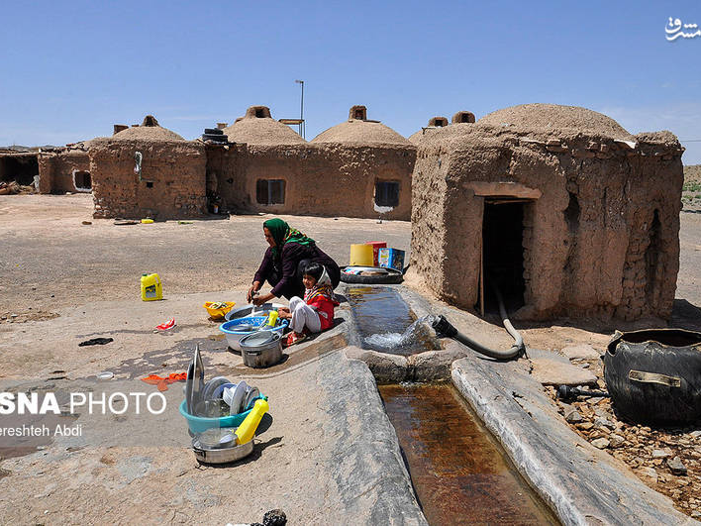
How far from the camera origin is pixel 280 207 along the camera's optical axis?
20.3 meters

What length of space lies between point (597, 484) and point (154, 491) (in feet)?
9.02

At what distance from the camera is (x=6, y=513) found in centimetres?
283

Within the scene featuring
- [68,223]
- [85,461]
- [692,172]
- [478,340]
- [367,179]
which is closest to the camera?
[85,461]

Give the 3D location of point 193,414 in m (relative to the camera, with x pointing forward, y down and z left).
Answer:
(3.70, 1.11, 1.15)

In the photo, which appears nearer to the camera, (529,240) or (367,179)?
(529,240)

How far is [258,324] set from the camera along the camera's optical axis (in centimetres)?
592

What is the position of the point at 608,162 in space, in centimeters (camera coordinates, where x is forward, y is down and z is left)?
(707, -137, -354)

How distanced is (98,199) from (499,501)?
17.4 metres

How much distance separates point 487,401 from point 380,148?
53.3ft

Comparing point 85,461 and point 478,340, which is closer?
point 85,461

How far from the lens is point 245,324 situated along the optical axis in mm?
5897

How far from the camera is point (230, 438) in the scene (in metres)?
3.45

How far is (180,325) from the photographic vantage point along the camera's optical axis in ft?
21.4

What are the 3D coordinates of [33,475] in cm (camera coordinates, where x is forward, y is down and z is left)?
(321, 136, 203)

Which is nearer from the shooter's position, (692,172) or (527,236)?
(527,236)

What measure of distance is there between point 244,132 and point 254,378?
63.2 ft

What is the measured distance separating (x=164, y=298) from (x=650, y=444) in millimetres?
6519

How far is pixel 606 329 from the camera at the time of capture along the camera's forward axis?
24.0 ft

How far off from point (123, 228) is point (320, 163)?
7.72 m

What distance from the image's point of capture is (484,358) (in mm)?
5886

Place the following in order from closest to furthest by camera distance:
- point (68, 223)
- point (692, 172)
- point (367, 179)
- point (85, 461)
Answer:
1. point (85, 461)
2. point (68, 223)
3. point (367, 179)
4. point (692, 172)

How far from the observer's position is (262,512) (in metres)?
2.89
